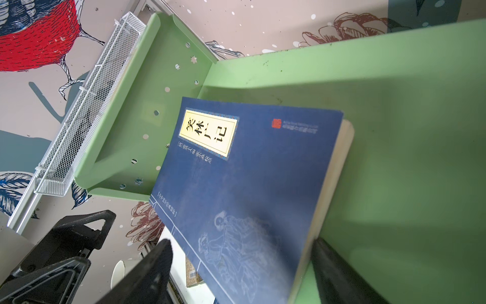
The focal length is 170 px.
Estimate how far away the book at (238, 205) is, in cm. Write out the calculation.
Actual size ≈ 12.8 cm
Edges: (211, 290), (272, 105)
Size in the image = √((272 − 211)² + (290 − 105)²) = 195 px
Depth = focal length × actual size ÷ size in the image = 170 × 12.8 ÷ 195 = 11.2 cm
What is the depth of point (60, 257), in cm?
23.2
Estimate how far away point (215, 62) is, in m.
0.236
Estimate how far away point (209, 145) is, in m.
0.159
